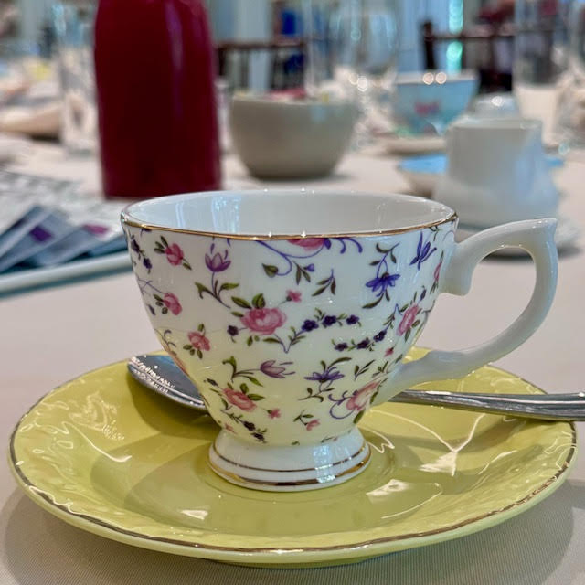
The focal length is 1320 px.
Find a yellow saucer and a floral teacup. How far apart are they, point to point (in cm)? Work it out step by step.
Yellow saucer: at (206, 515), depth ≈ 34.4 cm
Floral teacup: at (309, 314), depth ≈ 34.2 cm
Difference across the image ≈ 5.9 cm
Depth difference = 34.4 - 34.2 = 0.2 cm
Distance = √(difference across the image² + depth difference²) = √(5.9² + 0.2²) = 5.9 cm
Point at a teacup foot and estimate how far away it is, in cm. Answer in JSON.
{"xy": [288, 463], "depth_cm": 36.8}
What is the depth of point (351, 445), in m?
0.376
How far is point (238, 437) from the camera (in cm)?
37.4
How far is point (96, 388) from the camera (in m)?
0.411
